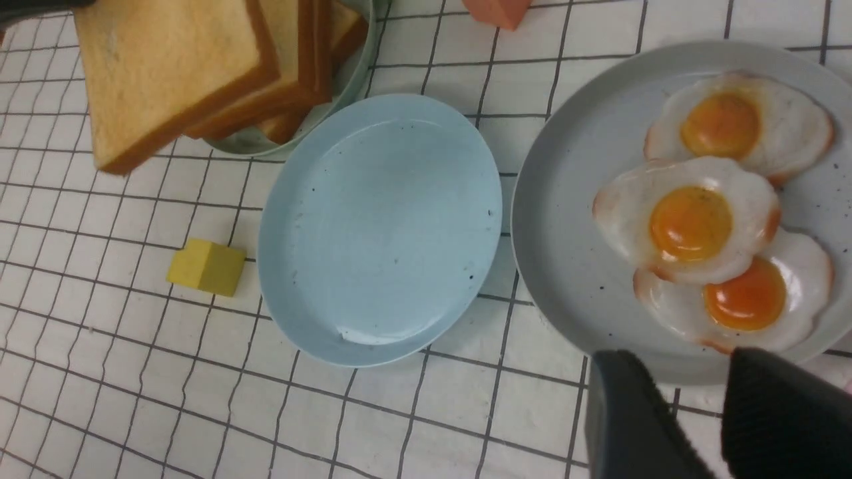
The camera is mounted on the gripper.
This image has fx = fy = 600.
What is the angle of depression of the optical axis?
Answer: around 58 degrees
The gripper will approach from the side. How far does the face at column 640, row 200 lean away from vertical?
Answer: around 83 degrees
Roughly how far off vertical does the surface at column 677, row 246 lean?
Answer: around 76 degrees
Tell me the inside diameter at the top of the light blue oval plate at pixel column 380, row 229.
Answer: around 17.5cm
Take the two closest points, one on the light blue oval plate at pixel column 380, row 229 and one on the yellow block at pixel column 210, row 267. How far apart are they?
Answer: around 2.6cm
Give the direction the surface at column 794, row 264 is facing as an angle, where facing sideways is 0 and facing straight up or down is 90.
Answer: around 88 degrees
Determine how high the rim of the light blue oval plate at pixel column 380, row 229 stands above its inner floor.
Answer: around 1.5cm
